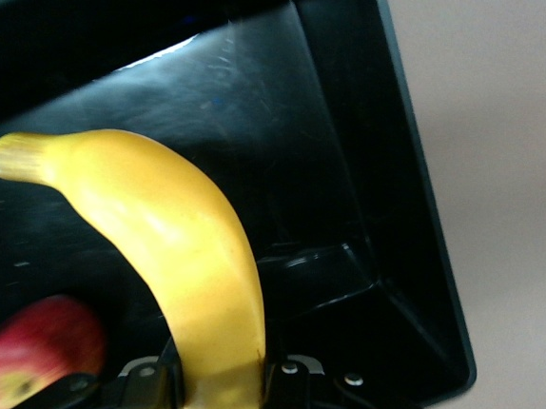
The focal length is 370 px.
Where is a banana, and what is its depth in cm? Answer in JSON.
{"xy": [173, 245], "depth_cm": 11.7}
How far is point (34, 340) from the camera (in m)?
0.209
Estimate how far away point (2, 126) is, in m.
0.231
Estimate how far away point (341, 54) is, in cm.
19.5
